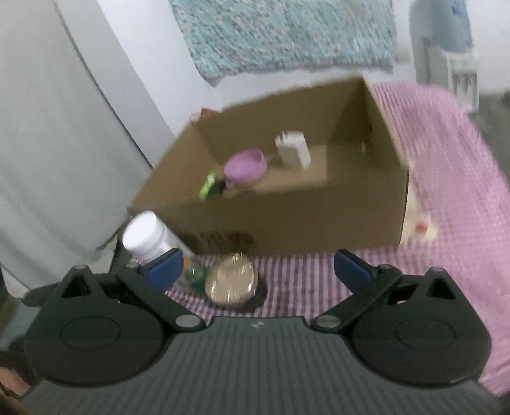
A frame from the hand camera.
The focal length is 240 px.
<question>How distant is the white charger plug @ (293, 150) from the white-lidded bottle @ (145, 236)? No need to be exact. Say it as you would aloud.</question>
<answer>Twenty-three centimetres.</answer>
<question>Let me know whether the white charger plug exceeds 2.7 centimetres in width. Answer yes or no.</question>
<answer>Yes.</answer>
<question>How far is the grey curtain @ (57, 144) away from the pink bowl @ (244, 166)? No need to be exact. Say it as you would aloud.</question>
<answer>One hundred eight centimetres.</answer>
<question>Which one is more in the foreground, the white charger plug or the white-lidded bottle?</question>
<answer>The white-lidded bottle.</answer>
